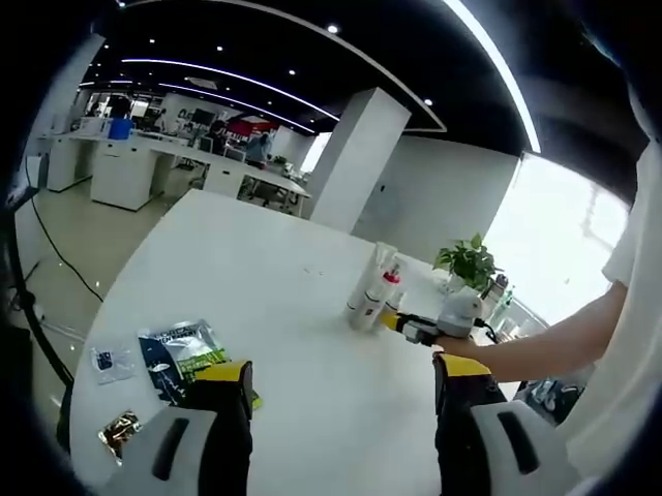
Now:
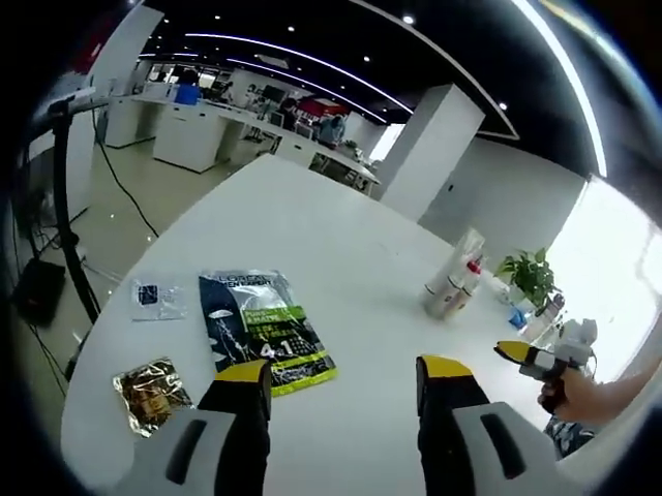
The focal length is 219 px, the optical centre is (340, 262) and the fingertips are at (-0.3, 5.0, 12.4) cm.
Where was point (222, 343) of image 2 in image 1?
[166, 391]
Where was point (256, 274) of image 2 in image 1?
[183, 326]
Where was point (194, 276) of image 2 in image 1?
[135, 337]
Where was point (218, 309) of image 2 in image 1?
[158, 363]
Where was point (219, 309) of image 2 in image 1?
[159, 363]
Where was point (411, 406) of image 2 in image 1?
[345, 421]
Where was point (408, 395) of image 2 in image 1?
[339, 411]
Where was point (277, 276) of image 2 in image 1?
[202, 324]
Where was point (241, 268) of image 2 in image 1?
[172, 322]
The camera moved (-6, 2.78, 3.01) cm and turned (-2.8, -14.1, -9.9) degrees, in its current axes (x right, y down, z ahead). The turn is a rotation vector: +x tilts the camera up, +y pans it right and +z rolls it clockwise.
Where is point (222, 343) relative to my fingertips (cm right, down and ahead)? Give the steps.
In image 1: (166, 391)
Lens distortion: too large to triangulate
Estimated depth ≈ 16.7 cm
Right of the camera ≈ -10.7 cm
Down from the camera ≈ 7.3 cm
Offset = (right, down, depth) - fingertips = (-10.7, 7.3, 16.7) - (-0.3, 5.0, 12.4) = (-10.4, 2.3, 4.3) cm
Would closing now pinch that exact spot? no
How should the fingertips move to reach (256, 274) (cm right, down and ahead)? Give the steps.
In image 1: (183, 326)
Lens distortion: too large to triangulate
Estimated depth ≈ 26.2 cm
Right of the camera ≈ -10.7 cm
Down from the camera ≈ 1.5 cm
Offset = (right, down, depth) - fingertips = (-10.7, 1.5, 26.2) - (-0.3, 5.0, 12.4) = (-10.4, -3.5, 13.8) cm
Would closing now pinch that exact spot? no
